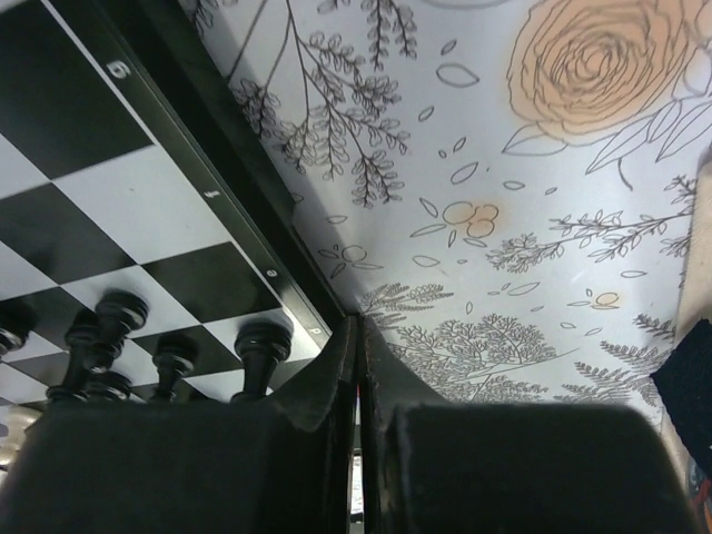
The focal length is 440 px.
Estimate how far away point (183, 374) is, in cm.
16.8
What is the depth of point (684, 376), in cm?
15.9
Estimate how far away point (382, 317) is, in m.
0.172
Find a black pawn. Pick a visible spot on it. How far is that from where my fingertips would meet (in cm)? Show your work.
Where the fingertips would meet: at (355, 328), depth ≈ 14.9 cm
Black pawn: at (176, 353), depth ≈ 16.1 cm
Ahead = object depth - fingertip depth = 16.1 - 14.9 = 1.2 cm
Right of the fingertips ≈ -6.7 cm
Down from the fingertips ≈ 1.1 cm
Total distance = sqrt(ahead^2 + right^2 + down^2) = sqrt(1.2^2 + (-6.7)^2 + 1.1^2) = 6.9 cm
